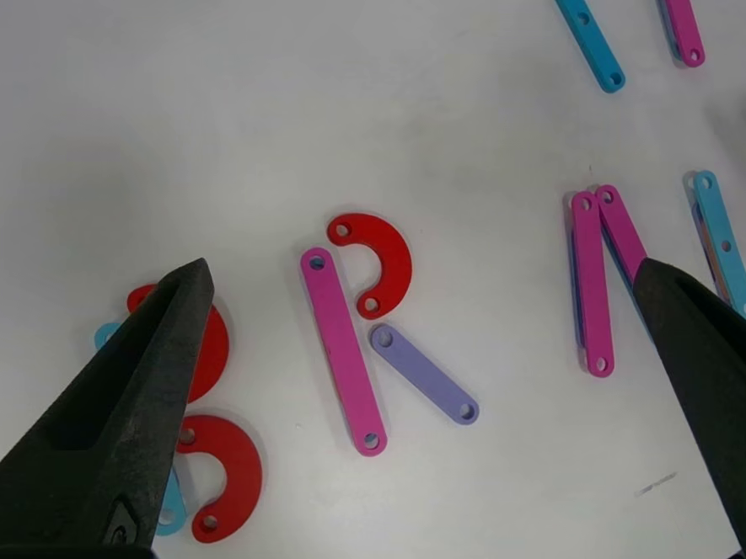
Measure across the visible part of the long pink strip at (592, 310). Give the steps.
Actual span ≈ 13.0 cm
Edges: (582, 192), (599, 376)
Apparent span = √((599 - 582)² + (376 - 192)²) = 185 px
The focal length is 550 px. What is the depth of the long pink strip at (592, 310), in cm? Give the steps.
Distance from the camera = focal length × actual span / apparent span = 550 × 13.0 / 185 = 38.6 cm
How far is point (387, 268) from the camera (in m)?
0.35
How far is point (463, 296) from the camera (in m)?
0.36
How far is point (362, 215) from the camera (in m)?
0.35
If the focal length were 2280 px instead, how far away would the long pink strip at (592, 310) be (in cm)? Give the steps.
Distance from the camera = focal length × actual span / apparent span = 2280 × 13.0 / 185 = 160.2 cm
